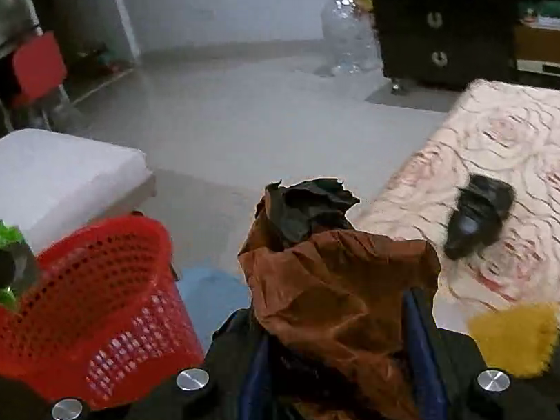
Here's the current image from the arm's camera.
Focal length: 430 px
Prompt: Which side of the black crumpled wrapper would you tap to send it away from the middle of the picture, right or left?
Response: Left.

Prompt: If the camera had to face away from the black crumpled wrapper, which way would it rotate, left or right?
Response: Left.

